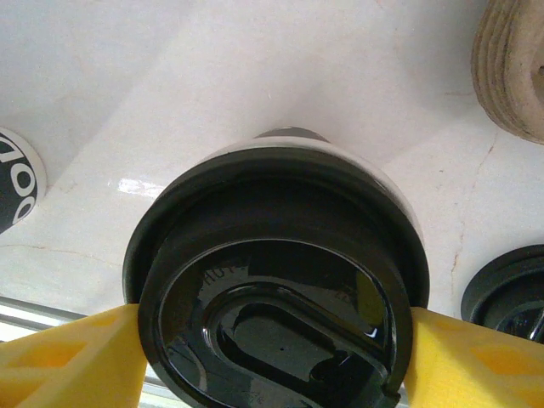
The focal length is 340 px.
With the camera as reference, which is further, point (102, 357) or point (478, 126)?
point (478, 126)

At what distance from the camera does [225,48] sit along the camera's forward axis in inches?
7.25

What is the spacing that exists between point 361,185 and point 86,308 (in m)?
0.257

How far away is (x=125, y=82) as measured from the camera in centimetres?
19.4

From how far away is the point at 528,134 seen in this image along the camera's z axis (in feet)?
0.439

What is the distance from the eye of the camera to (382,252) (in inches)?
3.04

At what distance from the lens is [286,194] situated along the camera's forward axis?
0.259ft

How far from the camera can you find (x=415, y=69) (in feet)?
0.595

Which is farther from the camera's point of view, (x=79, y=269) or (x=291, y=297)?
(x=79, y=269)

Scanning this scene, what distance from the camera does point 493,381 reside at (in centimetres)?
5.7

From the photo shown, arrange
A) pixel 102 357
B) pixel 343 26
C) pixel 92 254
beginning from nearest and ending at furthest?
pixel 102 357, pixel 343 26, pixel 92 254

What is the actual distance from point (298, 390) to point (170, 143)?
16.1 cm

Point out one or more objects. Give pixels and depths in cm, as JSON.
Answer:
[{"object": "white bench", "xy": [255, 69], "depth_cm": 18.7}, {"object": "takeout coffee", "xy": [272, 281], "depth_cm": 8.0}]

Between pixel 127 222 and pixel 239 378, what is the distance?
6.50 inches

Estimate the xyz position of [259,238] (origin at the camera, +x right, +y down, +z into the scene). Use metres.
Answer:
(-0.002, 0.007, 0.073)

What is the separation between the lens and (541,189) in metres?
0.200

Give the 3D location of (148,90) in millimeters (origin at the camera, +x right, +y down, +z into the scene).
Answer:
(-72, -67, 195)

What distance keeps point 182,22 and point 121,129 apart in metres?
0.073
